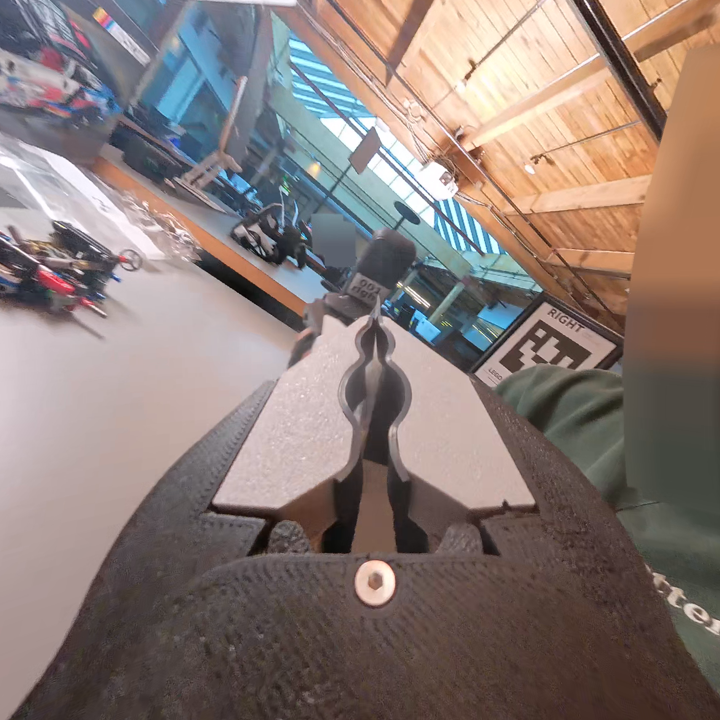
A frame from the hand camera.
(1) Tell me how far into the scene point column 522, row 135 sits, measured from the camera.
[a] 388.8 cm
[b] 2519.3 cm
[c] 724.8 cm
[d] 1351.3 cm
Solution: [a] 388.8 cm
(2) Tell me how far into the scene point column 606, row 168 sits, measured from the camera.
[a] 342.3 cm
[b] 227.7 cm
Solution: [a] 342.3 cm
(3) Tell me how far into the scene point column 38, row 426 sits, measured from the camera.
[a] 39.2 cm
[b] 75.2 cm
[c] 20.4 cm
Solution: [c] 20.4 cm
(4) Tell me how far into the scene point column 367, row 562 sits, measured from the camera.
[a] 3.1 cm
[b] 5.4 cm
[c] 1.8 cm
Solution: [b] 5.4 cm
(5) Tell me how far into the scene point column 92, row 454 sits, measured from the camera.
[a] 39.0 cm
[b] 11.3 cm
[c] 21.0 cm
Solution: [c] 21.0 cm
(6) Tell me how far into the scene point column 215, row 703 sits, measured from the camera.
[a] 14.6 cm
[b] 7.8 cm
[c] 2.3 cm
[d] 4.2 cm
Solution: [d] 4.2 cm
